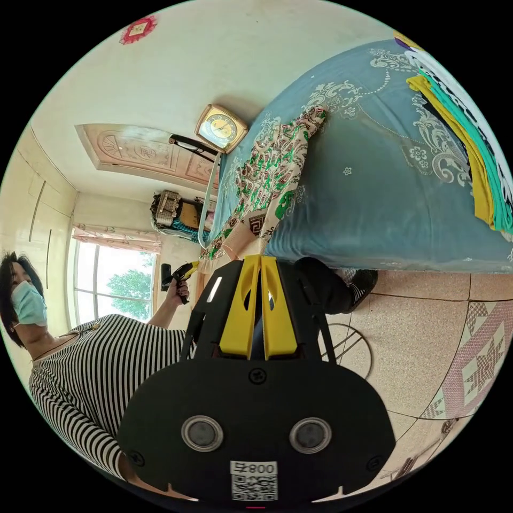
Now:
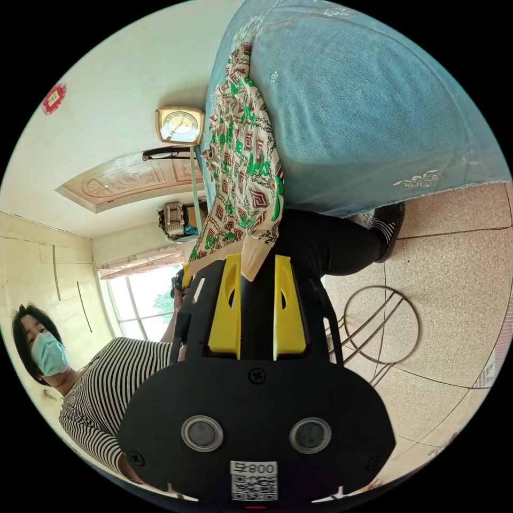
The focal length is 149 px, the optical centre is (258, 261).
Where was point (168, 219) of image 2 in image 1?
[162, 206]
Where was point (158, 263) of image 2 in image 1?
[134, 244]
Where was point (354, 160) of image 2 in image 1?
[368, 251]
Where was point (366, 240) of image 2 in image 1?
[348, 289]
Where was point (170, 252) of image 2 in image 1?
[149, 238]
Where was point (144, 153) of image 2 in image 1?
[173, 136]
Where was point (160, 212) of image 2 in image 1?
[156, 196]
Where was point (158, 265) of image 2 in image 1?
[133, 247]
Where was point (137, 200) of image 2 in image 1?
[141, 175]
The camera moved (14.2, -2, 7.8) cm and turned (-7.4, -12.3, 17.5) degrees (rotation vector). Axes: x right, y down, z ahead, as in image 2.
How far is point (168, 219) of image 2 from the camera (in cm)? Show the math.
In image 1: (162, 206)
Lens distortion: too large to triangulate
Depth ≈ 210.7 cm
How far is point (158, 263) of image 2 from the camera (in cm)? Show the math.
In image 1: (134, 244)
Lens distortion: too large to triangulate
Depth ≈ 268.8 cm
